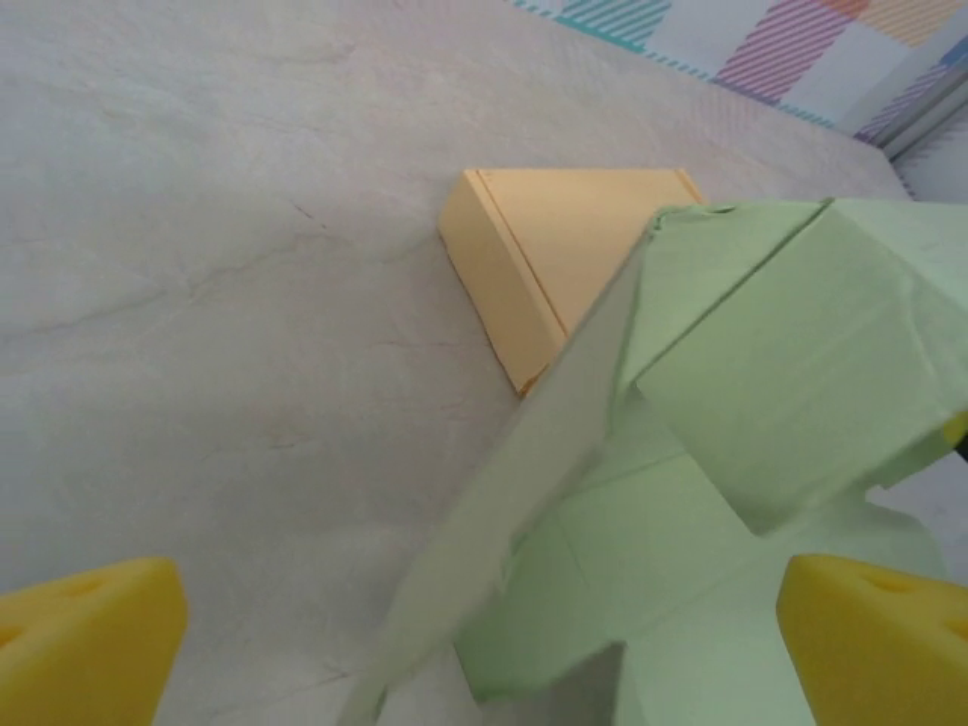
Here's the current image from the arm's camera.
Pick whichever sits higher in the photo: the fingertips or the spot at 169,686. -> the fingertips
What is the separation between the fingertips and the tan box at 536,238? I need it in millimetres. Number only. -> 197
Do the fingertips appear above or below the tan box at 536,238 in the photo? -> below
